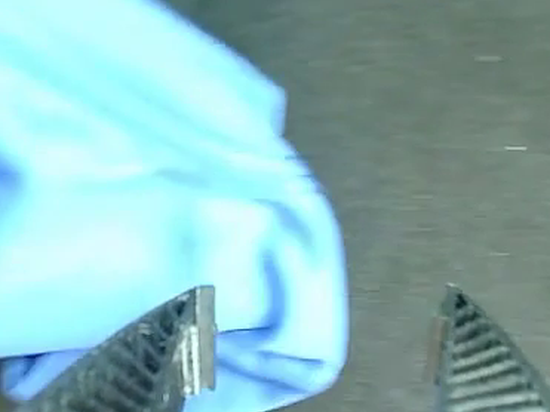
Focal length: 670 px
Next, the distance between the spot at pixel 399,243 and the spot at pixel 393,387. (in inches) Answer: Roughly 2 in in a straight line.
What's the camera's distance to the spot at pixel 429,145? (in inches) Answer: About 6 in from the camera.
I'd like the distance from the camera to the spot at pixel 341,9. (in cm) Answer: Looks like 15 cm.
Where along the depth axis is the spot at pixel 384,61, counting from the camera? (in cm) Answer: About 16 cm.
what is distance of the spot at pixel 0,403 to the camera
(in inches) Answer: It's about 8 in away.
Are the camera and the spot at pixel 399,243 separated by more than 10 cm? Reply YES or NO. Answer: YES
